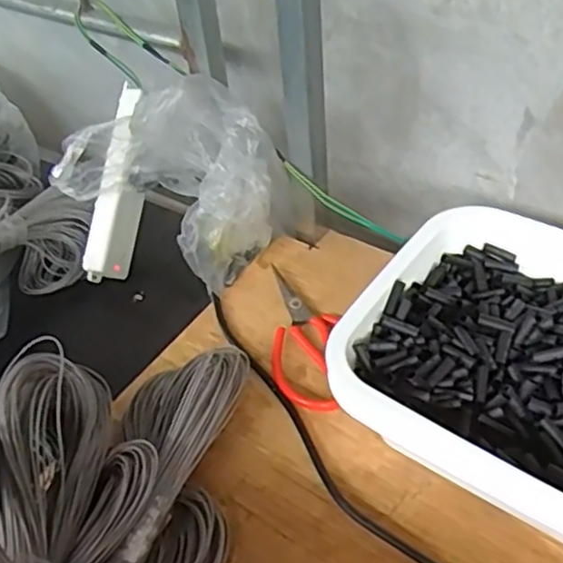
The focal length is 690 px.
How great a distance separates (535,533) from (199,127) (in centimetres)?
41.0

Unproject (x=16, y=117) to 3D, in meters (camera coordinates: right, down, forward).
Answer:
(-0.328, -0.203, 0.841)

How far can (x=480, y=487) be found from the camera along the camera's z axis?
46.7 centimetres

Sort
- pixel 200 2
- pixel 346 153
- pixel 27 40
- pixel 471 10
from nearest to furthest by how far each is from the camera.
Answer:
pixel 471 10 → pixel 200 2 → pixel 346 153 → pixel 27 40

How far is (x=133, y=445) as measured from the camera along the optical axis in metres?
0.456

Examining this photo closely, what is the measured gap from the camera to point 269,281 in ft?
2.024

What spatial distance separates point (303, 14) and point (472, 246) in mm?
221

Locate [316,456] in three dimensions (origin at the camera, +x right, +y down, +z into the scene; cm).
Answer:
(2.5, 12.7, 50.1)

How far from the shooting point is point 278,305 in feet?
1.945

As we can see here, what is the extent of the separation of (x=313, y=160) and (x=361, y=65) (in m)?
0.099

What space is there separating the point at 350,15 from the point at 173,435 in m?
0.375

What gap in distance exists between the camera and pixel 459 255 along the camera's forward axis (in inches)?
21.49

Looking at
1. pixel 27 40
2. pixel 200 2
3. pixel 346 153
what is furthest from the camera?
pixel 27 40

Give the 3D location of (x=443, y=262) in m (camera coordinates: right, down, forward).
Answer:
(0.126, -0.015, 0.539)

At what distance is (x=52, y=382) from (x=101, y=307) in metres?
0.296

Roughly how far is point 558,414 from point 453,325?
0.290 feet

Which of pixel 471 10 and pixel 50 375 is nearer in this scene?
pixel 50 375

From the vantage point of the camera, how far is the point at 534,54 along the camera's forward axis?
0.516 m

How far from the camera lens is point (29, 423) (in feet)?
1.437

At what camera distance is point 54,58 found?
911 millimetres

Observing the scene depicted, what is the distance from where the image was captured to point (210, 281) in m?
0.618

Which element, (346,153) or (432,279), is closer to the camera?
(432,279)
